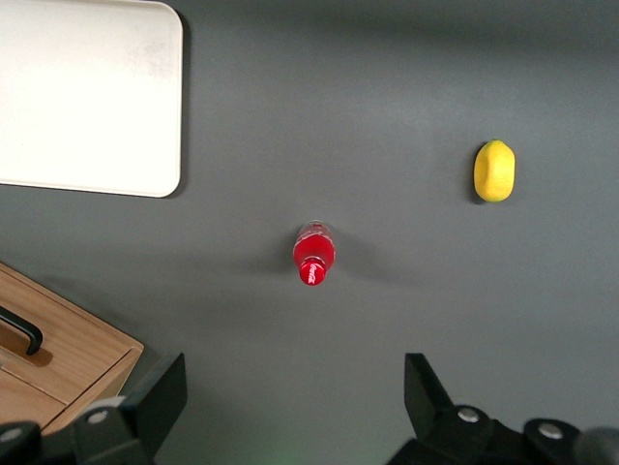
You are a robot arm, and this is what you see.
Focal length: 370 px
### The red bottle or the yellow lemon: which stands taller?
The red bottle is taller.

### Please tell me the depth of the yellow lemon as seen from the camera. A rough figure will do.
Maybe 501 millimeters.

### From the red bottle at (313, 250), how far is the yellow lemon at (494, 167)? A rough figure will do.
My estimate is 277 millimeters.

